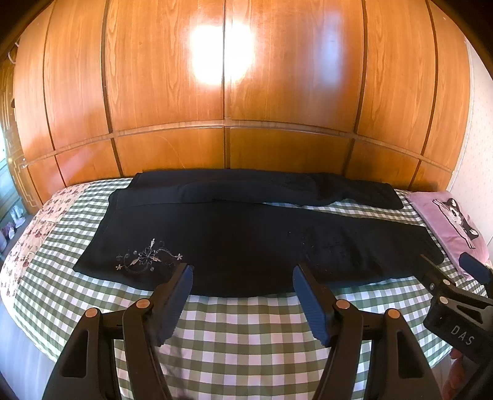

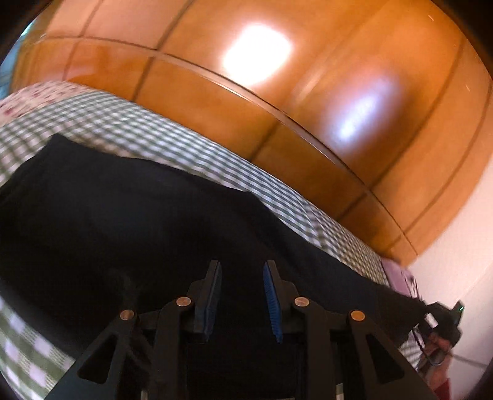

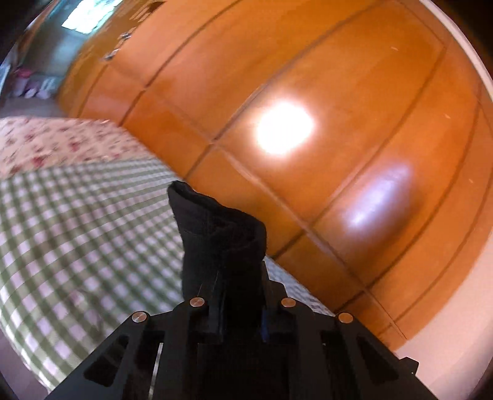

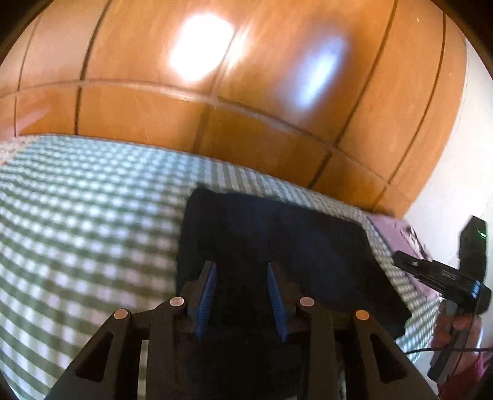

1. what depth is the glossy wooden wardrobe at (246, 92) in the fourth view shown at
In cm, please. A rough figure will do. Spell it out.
thirty-seven centimetres
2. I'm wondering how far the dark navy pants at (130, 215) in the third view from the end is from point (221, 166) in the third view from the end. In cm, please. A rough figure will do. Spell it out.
twenty-three centimetres
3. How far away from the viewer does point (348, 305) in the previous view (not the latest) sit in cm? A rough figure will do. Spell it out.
sixty-two centimetres
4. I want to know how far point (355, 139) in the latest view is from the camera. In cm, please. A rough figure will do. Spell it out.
forty-eight centimetres
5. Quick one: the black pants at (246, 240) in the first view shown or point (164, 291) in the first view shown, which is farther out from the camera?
the black pants at (246, 240) in the first view shown
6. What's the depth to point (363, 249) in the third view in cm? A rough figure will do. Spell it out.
fifty-five centimetres
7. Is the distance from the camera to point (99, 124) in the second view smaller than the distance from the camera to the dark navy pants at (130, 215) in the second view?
no
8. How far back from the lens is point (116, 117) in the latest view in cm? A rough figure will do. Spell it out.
thirty-four centimetres
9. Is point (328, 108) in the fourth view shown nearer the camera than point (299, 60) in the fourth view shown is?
no
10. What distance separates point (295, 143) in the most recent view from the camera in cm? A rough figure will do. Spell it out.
forty-eight centimetres
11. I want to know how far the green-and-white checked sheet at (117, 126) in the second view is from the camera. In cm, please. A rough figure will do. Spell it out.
twenty-seven centimetres
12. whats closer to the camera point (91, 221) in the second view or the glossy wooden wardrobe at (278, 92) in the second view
point (91, 221) in the second view
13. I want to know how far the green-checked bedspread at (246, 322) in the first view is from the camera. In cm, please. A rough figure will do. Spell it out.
twenty-two centimetres
